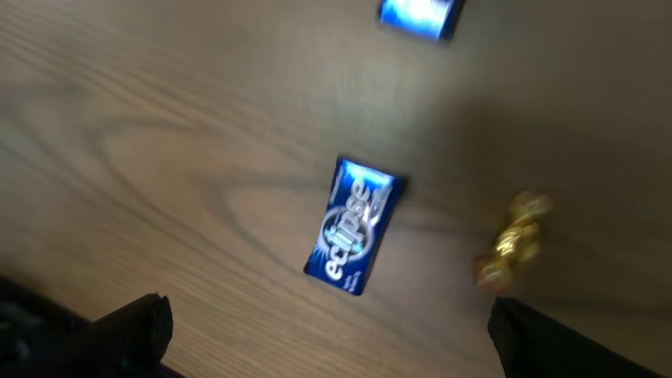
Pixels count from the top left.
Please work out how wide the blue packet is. 35 mm
